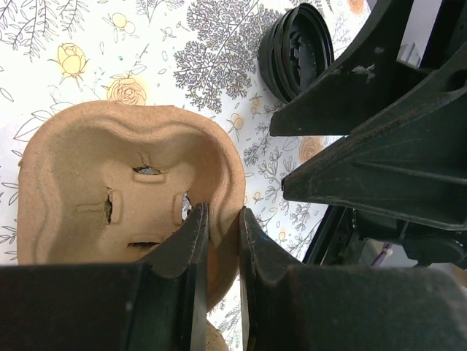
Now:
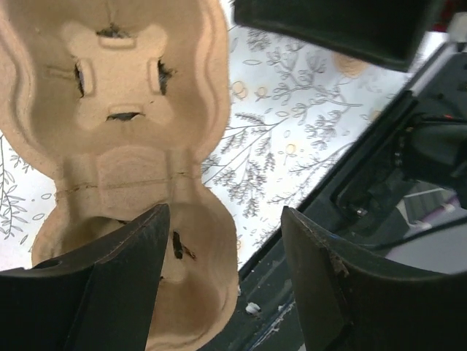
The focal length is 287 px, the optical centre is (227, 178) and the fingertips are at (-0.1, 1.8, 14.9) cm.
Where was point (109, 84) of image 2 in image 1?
[135, 214]
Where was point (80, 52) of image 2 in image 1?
[115, 184]
